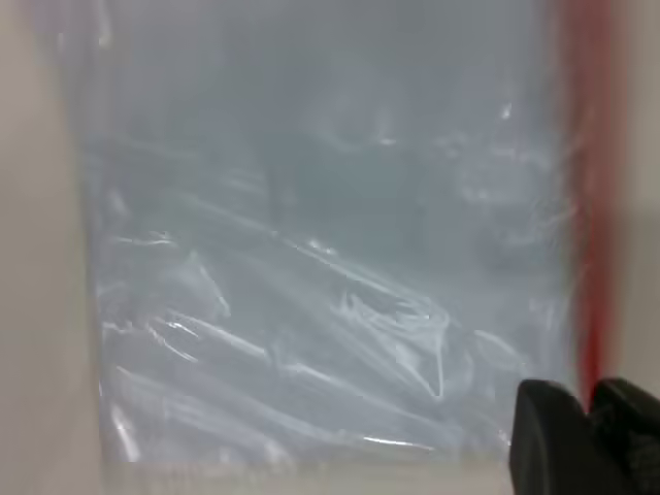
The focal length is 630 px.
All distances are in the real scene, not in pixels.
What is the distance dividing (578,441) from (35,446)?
28.5 centimetres

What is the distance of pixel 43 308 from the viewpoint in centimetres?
30.4

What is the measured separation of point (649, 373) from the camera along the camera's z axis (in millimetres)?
252

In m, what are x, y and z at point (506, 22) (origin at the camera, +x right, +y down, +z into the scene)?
(0.076, -0.096, 0.264)

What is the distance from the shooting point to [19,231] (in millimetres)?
307

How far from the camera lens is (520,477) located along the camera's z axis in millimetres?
116

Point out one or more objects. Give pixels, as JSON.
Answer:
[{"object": "red strip", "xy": [591, 207]}, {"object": "bag", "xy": [309, 259]}]

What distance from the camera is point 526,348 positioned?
0.868 feet

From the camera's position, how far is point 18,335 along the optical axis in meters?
0.307

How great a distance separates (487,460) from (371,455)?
0.049 m

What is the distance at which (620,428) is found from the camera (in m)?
0.114

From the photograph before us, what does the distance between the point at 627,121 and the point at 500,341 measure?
103 millimetres

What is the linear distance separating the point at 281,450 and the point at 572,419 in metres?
0.200

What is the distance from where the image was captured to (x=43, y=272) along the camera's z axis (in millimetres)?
303

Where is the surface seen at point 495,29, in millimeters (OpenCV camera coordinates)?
(72, -94, 265)
